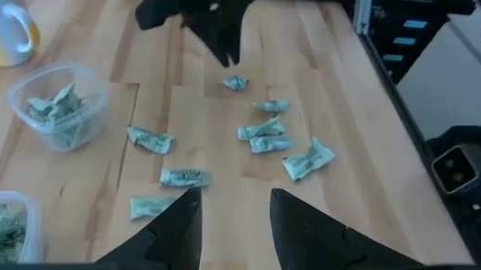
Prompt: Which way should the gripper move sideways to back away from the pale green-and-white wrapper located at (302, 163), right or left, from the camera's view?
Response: left

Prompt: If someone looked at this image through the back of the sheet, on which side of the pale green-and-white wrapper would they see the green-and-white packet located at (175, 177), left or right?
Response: right

